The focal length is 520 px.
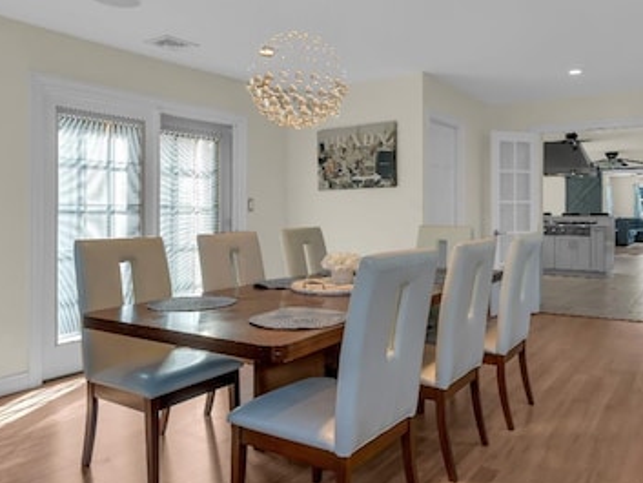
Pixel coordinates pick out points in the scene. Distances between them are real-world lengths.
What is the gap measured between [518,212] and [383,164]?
2.00m

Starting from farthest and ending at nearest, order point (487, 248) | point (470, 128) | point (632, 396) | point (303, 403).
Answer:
1. point (470, 128)
2. point (632, 396)
3. point (487, 248)
4. point (303, 403)

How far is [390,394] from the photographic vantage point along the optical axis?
1.85 meters

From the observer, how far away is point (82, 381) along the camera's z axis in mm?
3972

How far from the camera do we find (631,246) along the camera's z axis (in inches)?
514

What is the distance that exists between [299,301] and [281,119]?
3.11 ft

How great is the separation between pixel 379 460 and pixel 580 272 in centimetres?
757

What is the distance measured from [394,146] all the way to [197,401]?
105 inches

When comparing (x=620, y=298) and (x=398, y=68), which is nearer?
(x=398, y=68)

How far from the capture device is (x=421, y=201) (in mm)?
4637

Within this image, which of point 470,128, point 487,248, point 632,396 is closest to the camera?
point 487,248

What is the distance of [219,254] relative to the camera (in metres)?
3.20

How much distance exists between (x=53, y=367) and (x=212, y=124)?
233 centimetres

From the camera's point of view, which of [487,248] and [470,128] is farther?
[470,128]

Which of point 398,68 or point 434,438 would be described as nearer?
point 434,438

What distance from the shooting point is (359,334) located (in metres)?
1.66

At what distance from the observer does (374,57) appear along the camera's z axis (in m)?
4.18

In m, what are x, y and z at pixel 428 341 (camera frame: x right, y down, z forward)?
(0.69, 0.62, 3.25)

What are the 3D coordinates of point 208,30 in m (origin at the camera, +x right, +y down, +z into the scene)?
(-0.76, -1.47, 3.71)

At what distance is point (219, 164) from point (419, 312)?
11.7ft

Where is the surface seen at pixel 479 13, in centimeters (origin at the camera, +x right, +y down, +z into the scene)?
(102, -146, 317)

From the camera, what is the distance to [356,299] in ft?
5.39

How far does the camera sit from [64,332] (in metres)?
4.13
